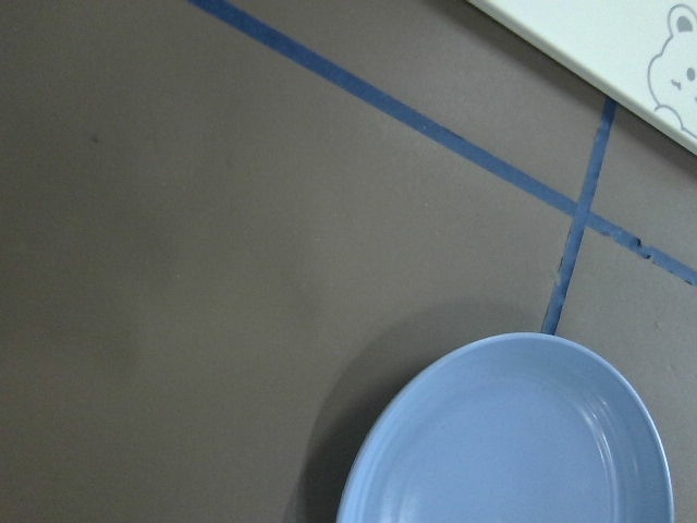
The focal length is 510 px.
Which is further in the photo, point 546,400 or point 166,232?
point 546,400

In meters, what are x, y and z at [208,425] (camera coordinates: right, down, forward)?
(-0.063, 0.072, 0.226)

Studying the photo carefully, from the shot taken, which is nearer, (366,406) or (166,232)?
(166,232)

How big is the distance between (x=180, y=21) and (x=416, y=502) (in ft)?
0.850

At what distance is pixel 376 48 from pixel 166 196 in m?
0.133

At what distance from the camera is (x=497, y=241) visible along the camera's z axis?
285 mm

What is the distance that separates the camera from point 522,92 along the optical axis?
0.298 m

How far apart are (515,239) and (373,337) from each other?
10.3cm

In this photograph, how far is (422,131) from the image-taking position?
27.3 cm

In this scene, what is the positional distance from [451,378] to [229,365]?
4.27 inches

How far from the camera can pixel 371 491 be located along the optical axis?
0.785 ft

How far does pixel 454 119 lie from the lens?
0.281m

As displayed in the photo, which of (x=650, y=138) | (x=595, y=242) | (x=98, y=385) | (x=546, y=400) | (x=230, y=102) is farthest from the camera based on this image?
(x=650, y=138)

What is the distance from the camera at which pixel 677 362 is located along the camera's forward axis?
32.7cm

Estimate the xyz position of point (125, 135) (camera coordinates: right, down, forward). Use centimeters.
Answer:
(-9.8, -5.7, 22.3)

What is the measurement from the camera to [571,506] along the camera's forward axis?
0.288 meters

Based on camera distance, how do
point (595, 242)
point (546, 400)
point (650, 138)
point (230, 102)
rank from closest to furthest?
point (230, 102) < point (546, 400) < point (595, 242) < point (650, 138)

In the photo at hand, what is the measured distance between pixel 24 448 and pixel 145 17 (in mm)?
191

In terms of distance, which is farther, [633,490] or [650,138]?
[650,138]

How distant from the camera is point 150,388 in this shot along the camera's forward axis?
219 millimetres

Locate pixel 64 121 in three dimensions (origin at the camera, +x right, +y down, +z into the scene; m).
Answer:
(-0.121, -0.061, 0.215)

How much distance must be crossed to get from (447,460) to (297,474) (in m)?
0.079

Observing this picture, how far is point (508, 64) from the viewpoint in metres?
0.296
